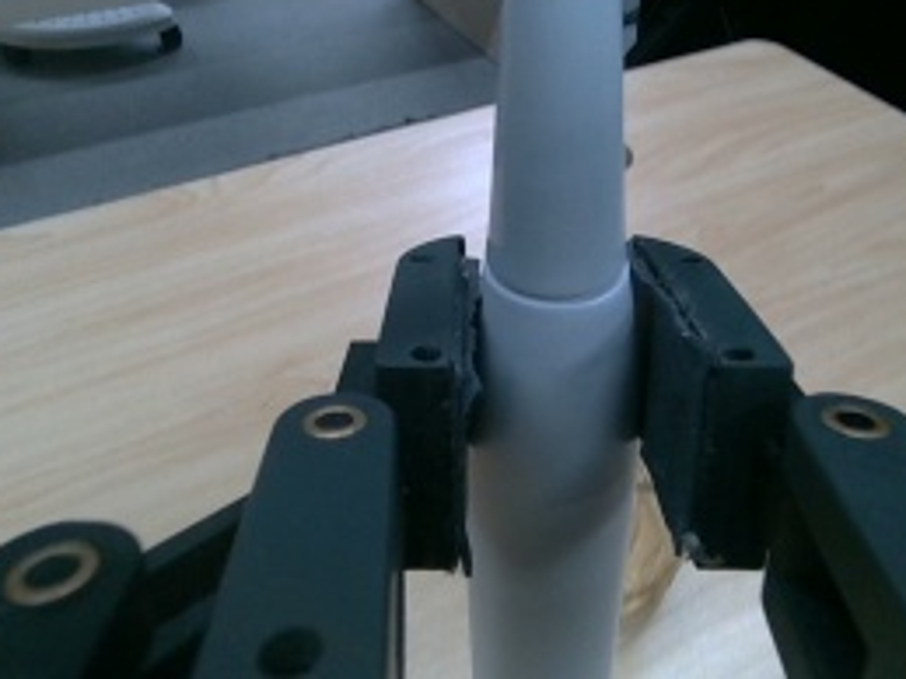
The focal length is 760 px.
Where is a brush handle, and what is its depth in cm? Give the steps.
Location: (557, 365)
Edges: (489, 255), (628, 264)
Span in the image = √((628 − 489)² + (264 − 255)²) = 139 px
Real span ≈ 1.7 cm
Distance = focal length × real span ÷ span in the image = 760 × 1.7 ÷ 139 = 9.3 cm
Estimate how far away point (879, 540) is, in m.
0.056
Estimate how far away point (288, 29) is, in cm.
184.5
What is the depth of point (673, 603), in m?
0.286
